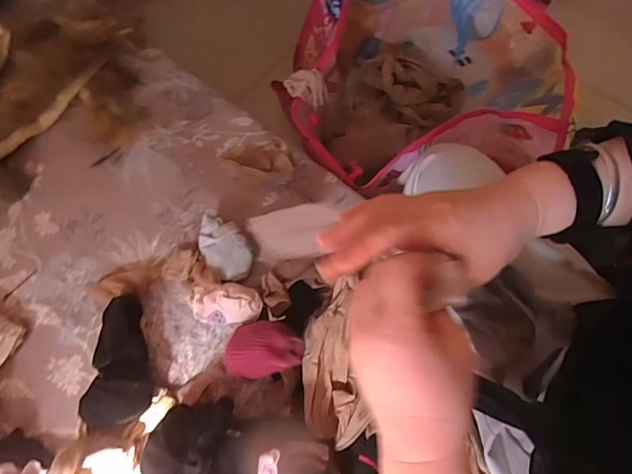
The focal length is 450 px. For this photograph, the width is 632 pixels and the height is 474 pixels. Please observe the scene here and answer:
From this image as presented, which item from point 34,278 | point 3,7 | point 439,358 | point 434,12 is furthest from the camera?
point 434,12

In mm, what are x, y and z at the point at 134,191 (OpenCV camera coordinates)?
(-244, -61, 605)

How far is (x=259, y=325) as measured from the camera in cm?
49.0

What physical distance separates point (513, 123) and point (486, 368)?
0.340m

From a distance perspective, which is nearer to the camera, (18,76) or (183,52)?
(18,76)

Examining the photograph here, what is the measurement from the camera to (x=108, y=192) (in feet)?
1.957

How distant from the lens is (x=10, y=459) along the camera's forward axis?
0.476m

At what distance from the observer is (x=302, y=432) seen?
18.07 inches

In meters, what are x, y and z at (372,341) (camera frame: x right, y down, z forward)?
(0.032, 0.061, 0.260)

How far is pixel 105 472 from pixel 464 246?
16.21 inches

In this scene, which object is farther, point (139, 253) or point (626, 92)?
point (626, 92)

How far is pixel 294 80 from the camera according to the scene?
0.697 m

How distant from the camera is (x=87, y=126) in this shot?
0.597 metres

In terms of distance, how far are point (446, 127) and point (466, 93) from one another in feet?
0.996

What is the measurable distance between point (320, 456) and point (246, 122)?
45.4 cm

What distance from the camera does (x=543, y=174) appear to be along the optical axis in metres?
0.328

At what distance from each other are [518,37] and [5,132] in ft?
2.624

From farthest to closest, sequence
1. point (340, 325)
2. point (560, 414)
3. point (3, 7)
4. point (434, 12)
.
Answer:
point (434, 12) → point (3, 7) → point (340, 325) → point (560, 414)

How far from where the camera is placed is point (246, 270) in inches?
21.29

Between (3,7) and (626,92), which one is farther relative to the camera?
(626,92)

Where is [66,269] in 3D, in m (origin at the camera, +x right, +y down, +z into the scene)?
(-0.315, 0.042, 0.567)

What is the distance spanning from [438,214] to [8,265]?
543 mm

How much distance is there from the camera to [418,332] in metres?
0.253
